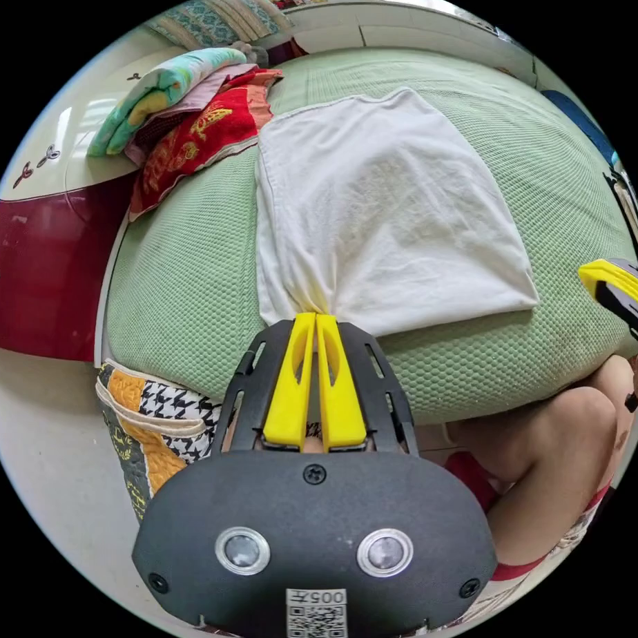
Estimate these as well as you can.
### For this image, determine the depth of the point at (x=192, y=455).
20.8 centimetres from the camera.

### For this image, determine the depth of the point at (x=347, y=486).
4.3 centimetres from the camera.

### For this image, determine the depth of the point at (x=449, y=415).
16.5 centimetres from the camera.

### For this image, determine the depth of the point at (x=447, y=235).
17.2 centimetres from the camera.

### For this image, determine the depth of the point at (x=262, y=163).
25.2 centimetres from the camera.

